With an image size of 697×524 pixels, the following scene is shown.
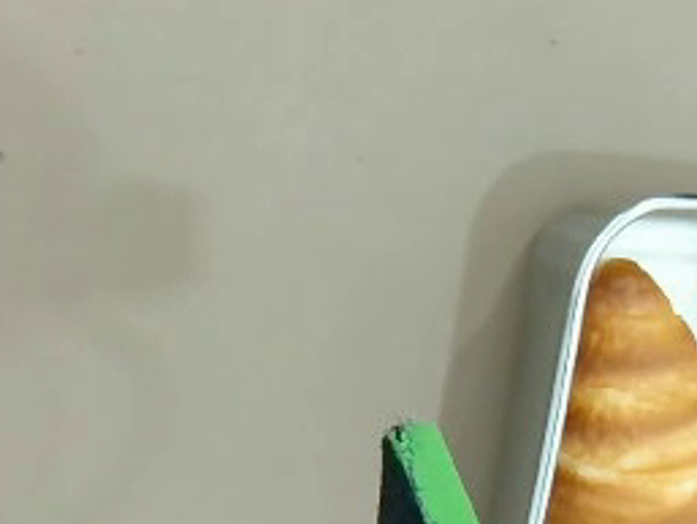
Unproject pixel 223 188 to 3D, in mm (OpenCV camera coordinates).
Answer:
(-39, -23, 306)

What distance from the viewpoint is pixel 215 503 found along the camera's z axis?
325mm

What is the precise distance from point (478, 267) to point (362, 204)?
0.046m

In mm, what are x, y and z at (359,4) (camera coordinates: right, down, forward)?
(5, -81, 304)

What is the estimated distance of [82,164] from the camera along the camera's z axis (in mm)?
296

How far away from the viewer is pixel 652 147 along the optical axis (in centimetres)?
33.4

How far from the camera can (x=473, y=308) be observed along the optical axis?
0.330 metres

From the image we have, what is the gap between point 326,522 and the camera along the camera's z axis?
335 mm

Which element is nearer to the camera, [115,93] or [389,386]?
[115,93]

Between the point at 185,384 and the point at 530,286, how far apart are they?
0.394 feet

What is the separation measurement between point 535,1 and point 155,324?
0.163 m

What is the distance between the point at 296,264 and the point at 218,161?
0.042 metres

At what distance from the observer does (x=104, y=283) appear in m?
0.304

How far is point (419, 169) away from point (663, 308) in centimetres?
9.2

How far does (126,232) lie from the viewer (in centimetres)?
30.2

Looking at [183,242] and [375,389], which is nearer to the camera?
[183,242]

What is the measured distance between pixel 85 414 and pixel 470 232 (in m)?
0.140

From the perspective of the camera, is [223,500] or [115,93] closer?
[115,93]

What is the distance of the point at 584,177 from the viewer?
33.0cm

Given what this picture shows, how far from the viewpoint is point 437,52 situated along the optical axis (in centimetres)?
31.2

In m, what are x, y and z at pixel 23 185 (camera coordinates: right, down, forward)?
(-0.101, -0.023, 0.293)
